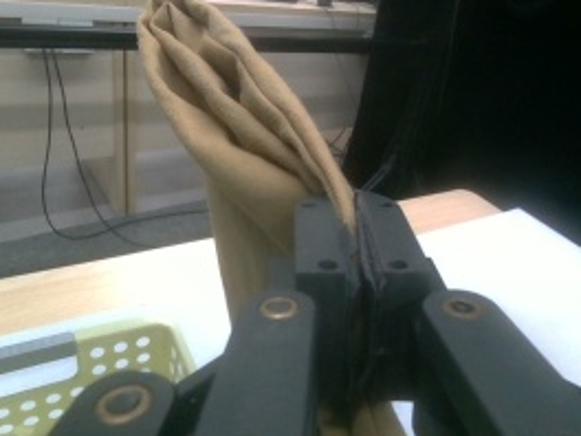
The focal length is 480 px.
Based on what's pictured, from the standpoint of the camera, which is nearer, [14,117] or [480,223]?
[480,223]

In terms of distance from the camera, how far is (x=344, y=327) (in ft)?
0.264

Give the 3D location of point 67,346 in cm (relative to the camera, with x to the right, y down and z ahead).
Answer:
(-14.4, 8.3, 31.1)

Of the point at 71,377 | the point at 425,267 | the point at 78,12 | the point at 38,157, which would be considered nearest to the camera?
the point at 425,267

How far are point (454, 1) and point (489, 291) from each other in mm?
1161

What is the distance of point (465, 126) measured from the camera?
1.552m

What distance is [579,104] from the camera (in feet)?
3.973

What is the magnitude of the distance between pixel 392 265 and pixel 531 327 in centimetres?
52.1

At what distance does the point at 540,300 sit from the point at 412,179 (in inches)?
47.63

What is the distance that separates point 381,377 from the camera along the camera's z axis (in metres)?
0.083

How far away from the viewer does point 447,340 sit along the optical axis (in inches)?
2.53

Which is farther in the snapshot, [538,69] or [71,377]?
[538,69]

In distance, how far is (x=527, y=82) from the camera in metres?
1.341

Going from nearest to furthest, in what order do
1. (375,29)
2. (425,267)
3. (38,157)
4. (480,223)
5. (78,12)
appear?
1. (425,267)
2. (480,223)
3. (78,12)
4. (38,157)
5. (375,29)

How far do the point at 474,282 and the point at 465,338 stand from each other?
0.552 meters

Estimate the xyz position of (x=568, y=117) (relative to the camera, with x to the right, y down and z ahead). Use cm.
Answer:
(73.8, -26.5, 124.0)

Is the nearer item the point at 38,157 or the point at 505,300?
the point at 505,300

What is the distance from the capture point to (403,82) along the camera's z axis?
1621 mm

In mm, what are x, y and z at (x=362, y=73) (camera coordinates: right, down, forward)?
(301, -607, 1987)

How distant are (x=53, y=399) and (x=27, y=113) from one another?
119.1 centimetres

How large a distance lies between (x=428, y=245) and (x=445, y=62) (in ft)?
3.549

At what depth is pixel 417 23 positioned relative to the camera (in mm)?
1496

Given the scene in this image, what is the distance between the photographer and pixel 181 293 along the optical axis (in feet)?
1.570
